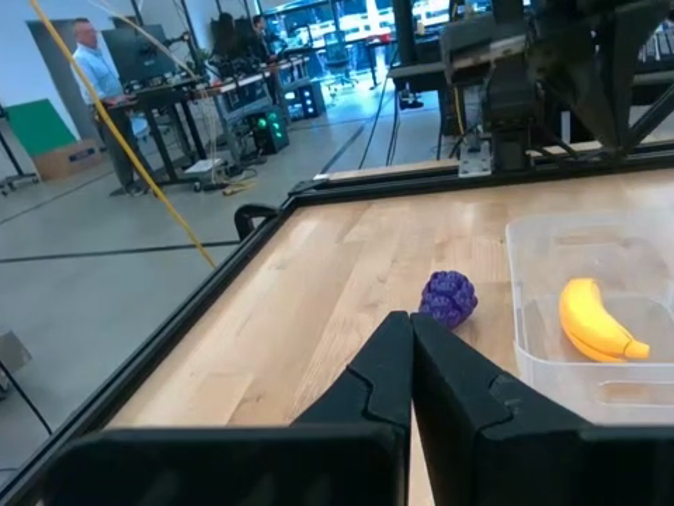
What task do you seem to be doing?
Sorting toy fruit on a table
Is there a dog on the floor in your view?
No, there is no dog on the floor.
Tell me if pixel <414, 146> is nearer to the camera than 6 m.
yes
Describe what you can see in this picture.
Your black gripper is over a wooden tabletop with a bumpy purple object and a clear plastic container holding a yellow banana, with desks and people in a workspace behind.
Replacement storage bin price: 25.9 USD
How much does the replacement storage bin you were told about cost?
The replacement storage bin costs 25.9 USD.
